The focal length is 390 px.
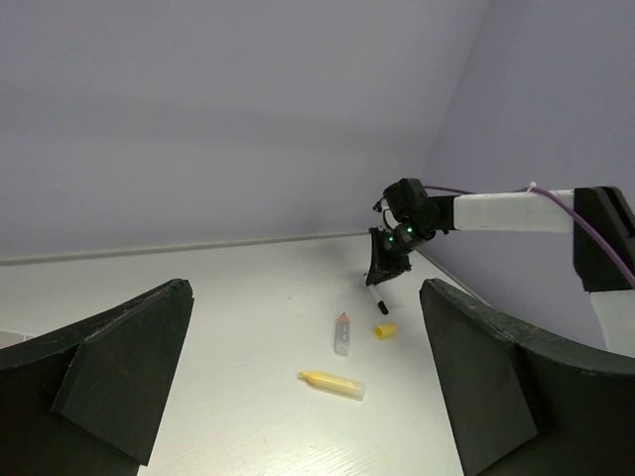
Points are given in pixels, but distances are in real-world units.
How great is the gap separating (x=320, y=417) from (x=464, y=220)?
0.364 metres

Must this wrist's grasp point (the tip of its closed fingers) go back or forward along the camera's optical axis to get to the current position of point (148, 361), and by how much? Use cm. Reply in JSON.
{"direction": "back", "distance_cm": 3.5}

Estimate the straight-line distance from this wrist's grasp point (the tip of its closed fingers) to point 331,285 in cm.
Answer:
67.6

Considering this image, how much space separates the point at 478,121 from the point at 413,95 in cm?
17.7

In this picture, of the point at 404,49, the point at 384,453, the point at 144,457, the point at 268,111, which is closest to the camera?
the point at 144,457

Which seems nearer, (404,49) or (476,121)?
(404,49)

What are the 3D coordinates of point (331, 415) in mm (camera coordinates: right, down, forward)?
(16, 241, 544)

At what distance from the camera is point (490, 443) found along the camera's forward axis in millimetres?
92

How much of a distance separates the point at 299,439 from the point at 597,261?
1.408 ft

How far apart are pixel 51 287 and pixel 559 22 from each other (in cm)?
107.6

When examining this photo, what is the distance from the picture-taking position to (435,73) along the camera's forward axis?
3.129 ft

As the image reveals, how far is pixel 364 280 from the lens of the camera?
0.860 m

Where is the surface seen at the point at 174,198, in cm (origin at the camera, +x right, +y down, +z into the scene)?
(-29.2, -8.9, 77.2)

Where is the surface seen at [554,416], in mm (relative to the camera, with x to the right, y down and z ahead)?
(40, 30, 66)

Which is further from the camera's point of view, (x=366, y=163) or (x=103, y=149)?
(x=366, y=163)

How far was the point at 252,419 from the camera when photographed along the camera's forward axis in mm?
506

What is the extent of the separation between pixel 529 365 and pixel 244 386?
0.527 m

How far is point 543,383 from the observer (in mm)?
70

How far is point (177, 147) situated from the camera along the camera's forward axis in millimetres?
721

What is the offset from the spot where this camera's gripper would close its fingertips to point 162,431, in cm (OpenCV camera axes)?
(-18.3, 20.9, 31.1)

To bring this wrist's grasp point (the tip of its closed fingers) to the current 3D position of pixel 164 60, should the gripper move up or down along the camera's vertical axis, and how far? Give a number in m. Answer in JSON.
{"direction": "up", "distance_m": 0.317}

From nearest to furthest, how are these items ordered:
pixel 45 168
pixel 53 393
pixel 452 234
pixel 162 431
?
pixel 53 393
pixel 162 431
pixel 45 168
pixel 452 234

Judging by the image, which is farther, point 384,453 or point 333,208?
point 333,208

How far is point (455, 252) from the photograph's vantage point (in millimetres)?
1051

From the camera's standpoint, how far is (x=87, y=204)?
0.690m

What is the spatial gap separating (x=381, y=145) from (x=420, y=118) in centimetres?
13.1

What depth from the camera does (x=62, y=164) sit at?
2.083 ft
